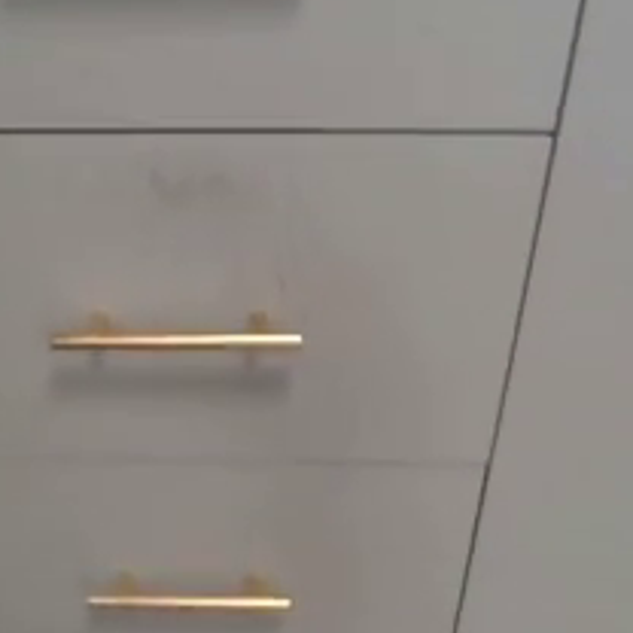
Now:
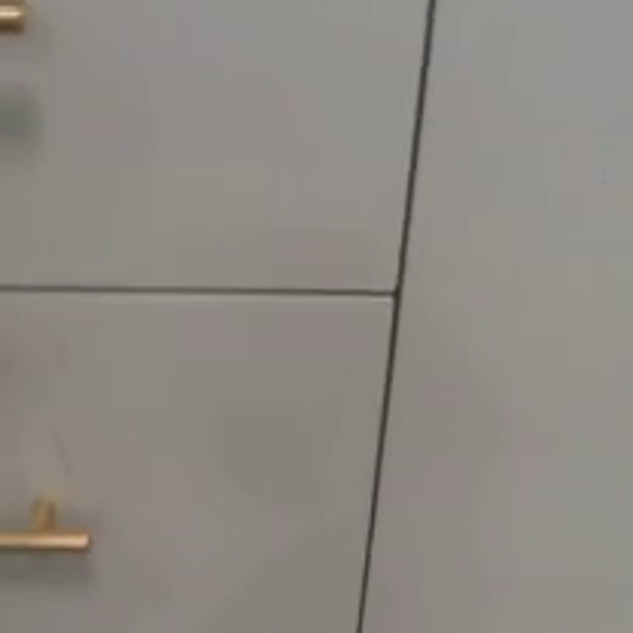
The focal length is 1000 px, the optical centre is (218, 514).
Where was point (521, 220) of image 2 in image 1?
out of view
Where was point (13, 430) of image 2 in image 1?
[245, 252]
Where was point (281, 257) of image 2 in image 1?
[467, 98]
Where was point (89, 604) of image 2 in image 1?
[278, 413]
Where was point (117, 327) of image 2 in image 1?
[338, 160]
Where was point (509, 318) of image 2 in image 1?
[629, 146]
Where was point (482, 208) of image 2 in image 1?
[616, 55]
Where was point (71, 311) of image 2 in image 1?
[306, 147]
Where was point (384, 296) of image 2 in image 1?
[544, 135]
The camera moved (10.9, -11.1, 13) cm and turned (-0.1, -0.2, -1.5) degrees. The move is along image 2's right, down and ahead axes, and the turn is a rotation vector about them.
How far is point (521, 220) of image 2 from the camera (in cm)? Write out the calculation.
Same point in image 1: out of view, so can't triangulate
Depth ≈ 35.7 cm
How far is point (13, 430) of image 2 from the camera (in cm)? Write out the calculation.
Same point in image 1: (245, 252)
Lens distortion: small
Corrected for the turn = (245, 252) rotated by (0.1, 0.2, 1.5) degrees = (255, 251)
Disparity in x = 255 - 13 = 242 px
Pixels from centre = 255 - 218 = 37 px
Depth = (focal length × move right - pixels from centre × move ahead) / disparity = (1000 × 10.9 - 37 × 13) / 242 = (10900 - 481) / 242 = 10419 / 242 = 43.1 cm
